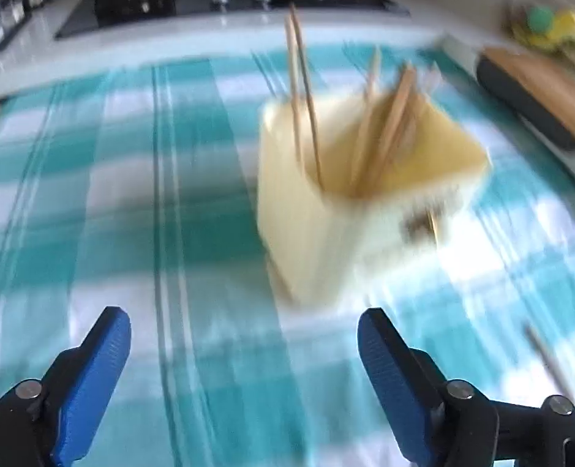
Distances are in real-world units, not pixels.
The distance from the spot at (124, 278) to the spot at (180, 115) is ten inches.
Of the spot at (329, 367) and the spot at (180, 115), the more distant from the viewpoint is the spot at (180, 115).
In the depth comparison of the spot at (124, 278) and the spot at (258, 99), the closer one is the spot at (124, 278).
